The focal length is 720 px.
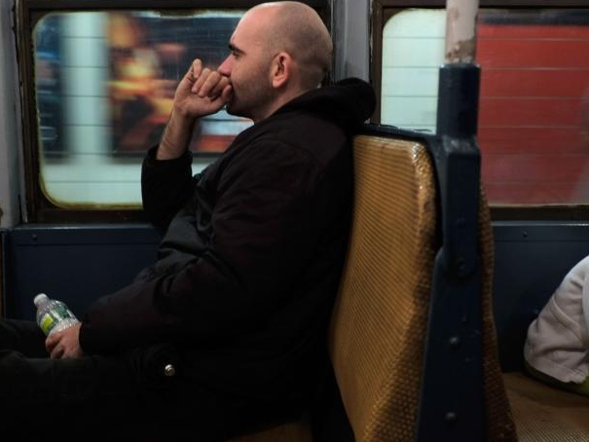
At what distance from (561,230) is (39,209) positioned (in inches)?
72.0

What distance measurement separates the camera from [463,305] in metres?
1.08

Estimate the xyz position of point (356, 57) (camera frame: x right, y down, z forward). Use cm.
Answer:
(21, -55, 247)

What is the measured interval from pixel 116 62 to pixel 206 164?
1.55 feet

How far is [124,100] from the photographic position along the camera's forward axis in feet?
8.28

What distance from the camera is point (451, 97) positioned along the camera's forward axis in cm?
107

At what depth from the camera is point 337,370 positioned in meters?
1.55

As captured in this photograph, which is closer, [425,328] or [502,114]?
[425,328]

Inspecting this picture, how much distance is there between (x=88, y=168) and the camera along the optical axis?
8.40 ft

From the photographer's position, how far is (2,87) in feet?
7.81

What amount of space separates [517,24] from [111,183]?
1522 millimetres

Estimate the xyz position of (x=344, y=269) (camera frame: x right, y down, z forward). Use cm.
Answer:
(11, 11, 165)

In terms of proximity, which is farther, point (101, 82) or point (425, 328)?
point (101, 82)

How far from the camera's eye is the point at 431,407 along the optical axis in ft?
3.61

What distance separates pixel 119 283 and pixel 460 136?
1.67 meters

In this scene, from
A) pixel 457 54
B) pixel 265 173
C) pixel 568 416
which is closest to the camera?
pixel 457 54

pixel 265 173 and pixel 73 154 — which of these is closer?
pixel 265 173

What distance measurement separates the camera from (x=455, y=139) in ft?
3.51

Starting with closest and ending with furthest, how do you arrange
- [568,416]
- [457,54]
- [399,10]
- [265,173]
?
1. [457,54]
2. [265,173]
3. [568,416]
4. [399,10]

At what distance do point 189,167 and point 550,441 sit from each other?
1.33 metres

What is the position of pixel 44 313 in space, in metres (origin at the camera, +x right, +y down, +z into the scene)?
(-0.80, 0.30, 2.26)

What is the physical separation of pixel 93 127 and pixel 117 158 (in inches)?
5.3

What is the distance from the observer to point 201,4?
2447 millimetres
